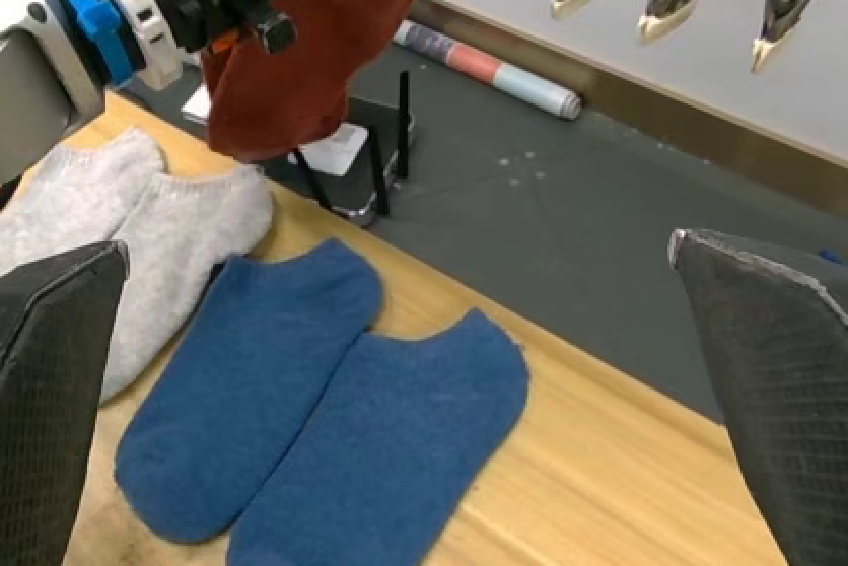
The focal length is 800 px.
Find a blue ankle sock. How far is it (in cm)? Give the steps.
Location: (408, 418)
Edges: (309, 424), (446, 518)
Span in pixels = sqrt((446 - 309)**2 + (518 - 424)**2) = 166 px
Physical span ~ 7.4 cm
Distance from the camera = focal length * physical span / span in pixels = 800 * 7.4 / 166 = 35.7 cm
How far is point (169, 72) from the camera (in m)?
0.27
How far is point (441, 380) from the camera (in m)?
0.38
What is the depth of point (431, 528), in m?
0.34
